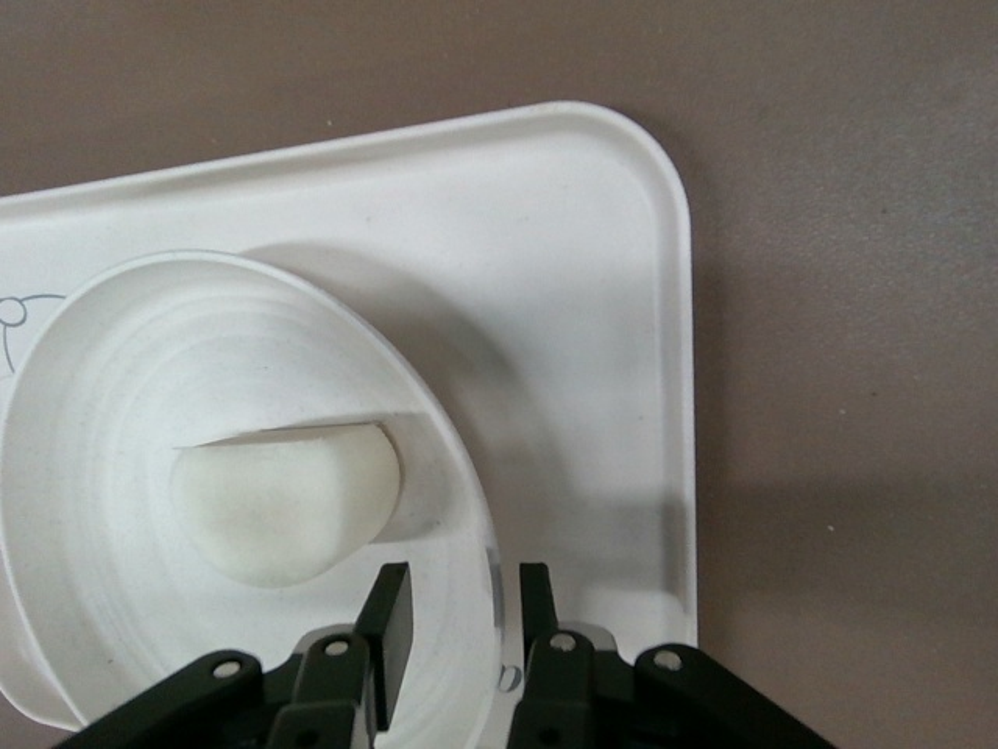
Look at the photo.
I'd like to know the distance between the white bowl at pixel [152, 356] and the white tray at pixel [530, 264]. 12.9cm
